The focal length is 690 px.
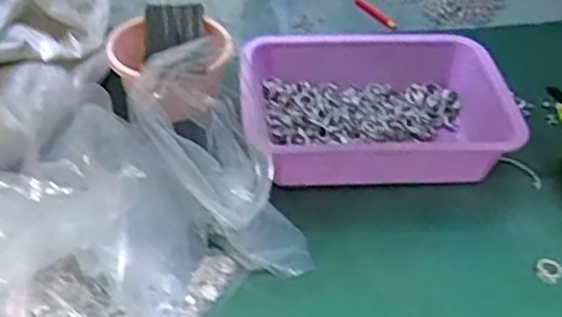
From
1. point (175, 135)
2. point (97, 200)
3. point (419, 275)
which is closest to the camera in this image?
point (97, 200)

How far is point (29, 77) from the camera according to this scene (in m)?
0.759

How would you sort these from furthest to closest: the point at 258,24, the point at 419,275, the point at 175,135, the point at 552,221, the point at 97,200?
the point at 258,24 > the point at 552,221 > the point at 419,275 > the point at 175,135 > the point at 97,200

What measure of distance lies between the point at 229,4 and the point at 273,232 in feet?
1.870

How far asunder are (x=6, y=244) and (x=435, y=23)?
803 millimetres

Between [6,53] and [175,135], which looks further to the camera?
[6,53]

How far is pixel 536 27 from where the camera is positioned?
1133 mm

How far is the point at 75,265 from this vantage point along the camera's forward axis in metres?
0.604

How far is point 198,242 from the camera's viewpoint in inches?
27.03

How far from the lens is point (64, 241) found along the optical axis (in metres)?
0.535

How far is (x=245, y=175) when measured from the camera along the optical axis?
615 mm

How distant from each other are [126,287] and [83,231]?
0.089 meters

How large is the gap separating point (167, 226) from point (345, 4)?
570 millimetres

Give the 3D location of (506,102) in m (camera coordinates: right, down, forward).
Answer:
(0.263, -0.066, 0.804)

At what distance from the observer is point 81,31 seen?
86.3 centimetres

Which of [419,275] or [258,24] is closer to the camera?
[419,275]

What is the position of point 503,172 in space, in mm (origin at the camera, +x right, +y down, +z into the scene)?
(259, 17, 801)

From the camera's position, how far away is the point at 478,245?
70.5 cm

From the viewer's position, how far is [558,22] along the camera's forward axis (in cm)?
112.4

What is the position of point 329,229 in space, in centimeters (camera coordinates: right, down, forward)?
(5.0, 7.3, 71.1)

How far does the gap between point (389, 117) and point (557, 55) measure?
0.551m

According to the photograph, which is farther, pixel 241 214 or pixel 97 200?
pixel 241 214

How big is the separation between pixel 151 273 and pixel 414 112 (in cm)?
40.8
